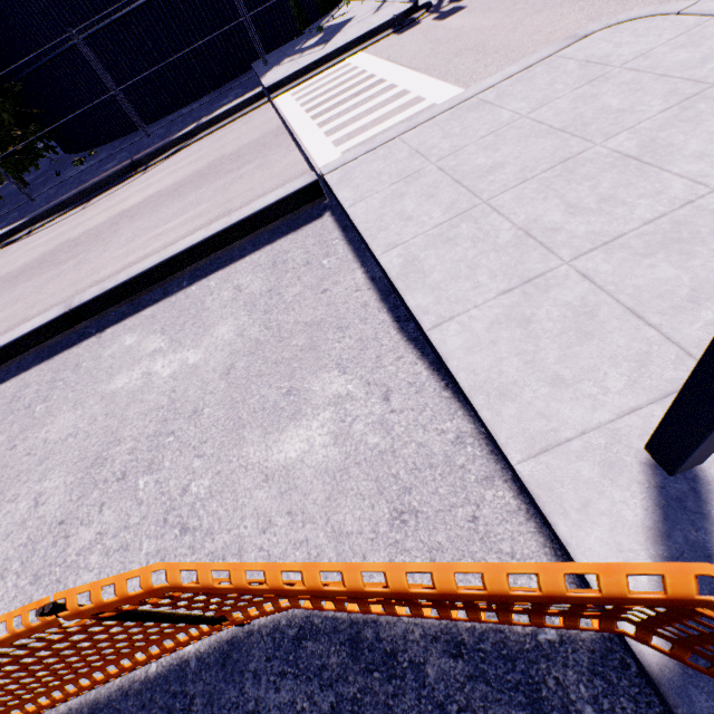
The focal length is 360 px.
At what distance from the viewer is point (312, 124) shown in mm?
7961

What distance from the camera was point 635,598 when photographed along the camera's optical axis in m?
0.84

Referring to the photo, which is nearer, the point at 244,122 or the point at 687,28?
the point at 687,28

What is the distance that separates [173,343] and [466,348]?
13.5 feet

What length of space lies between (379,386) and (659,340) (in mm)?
1951

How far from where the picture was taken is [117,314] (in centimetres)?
615

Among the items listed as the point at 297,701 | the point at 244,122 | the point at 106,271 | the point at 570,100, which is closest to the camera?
the point at 297,701

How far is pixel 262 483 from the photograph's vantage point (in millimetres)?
2811

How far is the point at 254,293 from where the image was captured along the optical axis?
504 centimetres

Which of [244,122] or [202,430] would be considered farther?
[244,122]

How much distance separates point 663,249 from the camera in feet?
8.66

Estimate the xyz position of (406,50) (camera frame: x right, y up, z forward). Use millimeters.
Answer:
(1231, 7593, 8852)

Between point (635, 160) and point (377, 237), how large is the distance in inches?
98.2

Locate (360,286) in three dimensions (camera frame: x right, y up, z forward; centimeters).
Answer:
(5, 86, 432)

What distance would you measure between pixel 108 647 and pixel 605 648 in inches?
97.5

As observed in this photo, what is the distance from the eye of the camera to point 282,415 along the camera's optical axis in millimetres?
3186

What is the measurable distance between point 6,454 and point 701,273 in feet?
25.0

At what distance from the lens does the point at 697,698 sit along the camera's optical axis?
4.55 feet

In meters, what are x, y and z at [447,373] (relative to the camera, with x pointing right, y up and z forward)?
(0.72, -0.13, 2.82)

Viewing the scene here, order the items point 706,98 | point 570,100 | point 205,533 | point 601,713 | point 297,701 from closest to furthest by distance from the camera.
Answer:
point 601,713
point 297,701
point 205,533
point 706,98
point 570,100

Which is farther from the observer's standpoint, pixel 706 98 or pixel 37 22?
pixel 37 22

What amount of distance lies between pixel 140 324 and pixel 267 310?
2475 mm

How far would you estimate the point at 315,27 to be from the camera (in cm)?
1412
